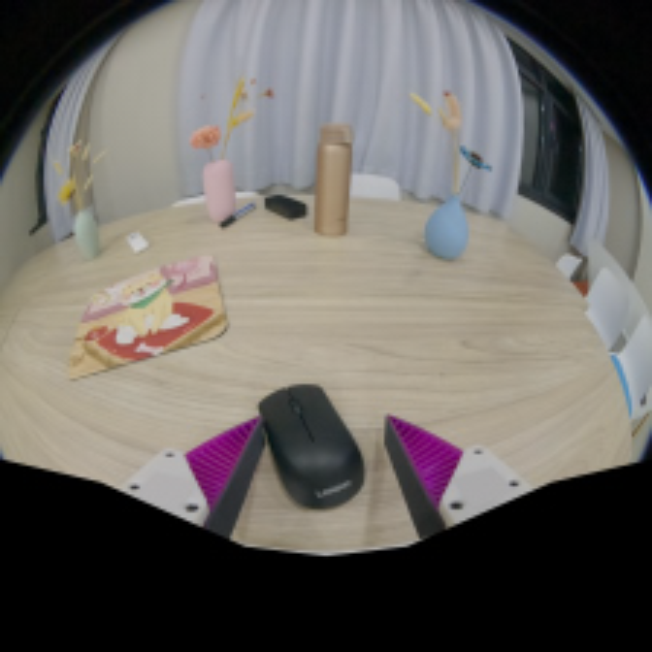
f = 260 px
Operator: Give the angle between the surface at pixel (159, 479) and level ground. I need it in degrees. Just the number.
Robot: 40
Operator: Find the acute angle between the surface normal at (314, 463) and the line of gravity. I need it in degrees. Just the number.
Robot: 15
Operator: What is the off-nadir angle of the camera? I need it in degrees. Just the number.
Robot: 46
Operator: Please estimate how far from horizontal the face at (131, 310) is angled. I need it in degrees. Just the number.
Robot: 0
